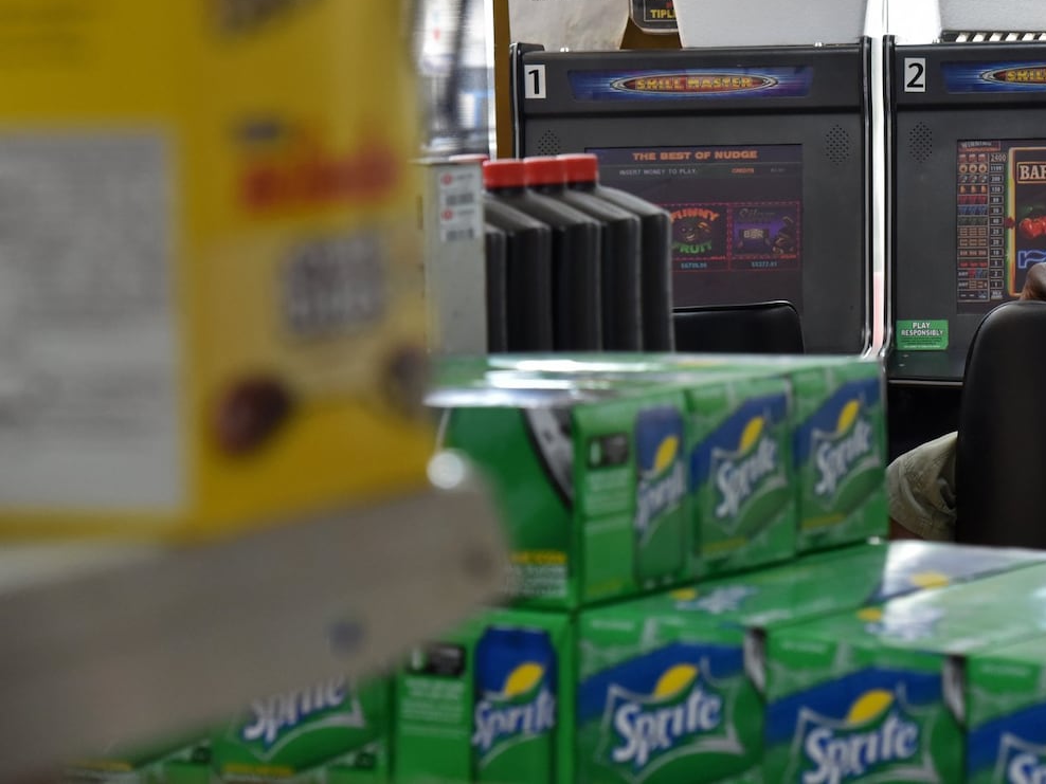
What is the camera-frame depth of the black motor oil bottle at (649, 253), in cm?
770.7
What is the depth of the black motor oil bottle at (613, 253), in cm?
751.2
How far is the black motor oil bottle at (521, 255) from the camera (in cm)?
734.9
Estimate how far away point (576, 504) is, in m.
5.607
